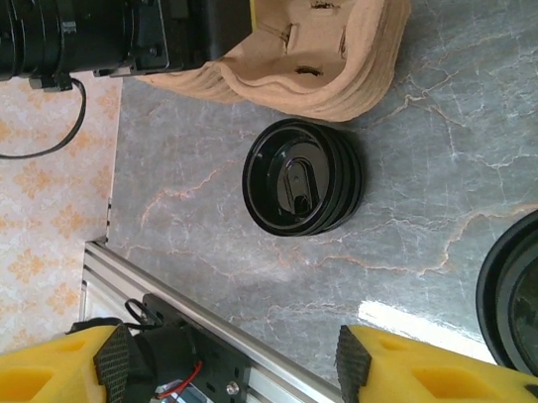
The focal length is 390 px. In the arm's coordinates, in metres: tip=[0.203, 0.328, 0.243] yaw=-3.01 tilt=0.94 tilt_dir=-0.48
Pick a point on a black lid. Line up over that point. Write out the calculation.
Black lid: at (301, 169)
Going straight down, the gripper lands at: (497, 257)
Error right in the image ≈ -0.117 m
Error up in the image ≈ 0.062 m
Image right, in the arm's axes = (cos(yaw), sin(yaw)) = (cos(-3.01), sin(-3.01)) = (-0.991, -0.131)
Image up, in the arm's axes = (-sin(yaw), cos(yaw)) = (0.131, -0.991)
Move = error right × image right + error up × image up = -0.117 × (-0.991, -0.131) + 0.062 × (0.131, -0.991) = (0.124, -0.046) m
New position = tip + move = (0.203, 0.328) + (0.124, -0.046) = (0.327, 0.282) m
Length of the move = √(0.124² + (-0.046)²) = 0.132 m
Lined up before the move (within 0.02 m)? 0.132 ≥ 0.02, so no
